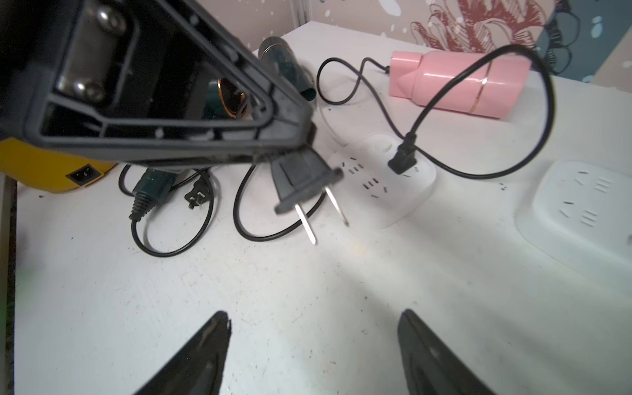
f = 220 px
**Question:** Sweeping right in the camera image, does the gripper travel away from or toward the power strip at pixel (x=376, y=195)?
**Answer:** toward

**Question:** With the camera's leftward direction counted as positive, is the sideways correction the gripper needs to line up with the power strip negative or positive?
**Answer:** negative

